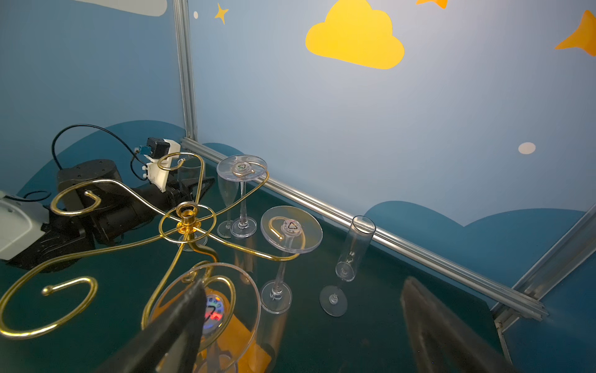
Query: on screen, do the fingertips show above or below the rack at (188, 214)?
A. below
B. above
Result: A
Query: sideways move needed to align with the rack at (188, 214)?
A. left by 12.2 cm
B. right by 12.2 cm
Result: A
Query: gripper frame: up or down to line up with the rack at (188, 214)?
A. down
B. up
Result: A
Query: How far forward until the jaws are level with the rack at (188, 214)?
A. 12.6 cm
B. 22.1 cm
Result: A
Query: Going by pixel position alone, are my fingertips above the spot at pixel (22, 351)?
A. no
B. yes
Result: B
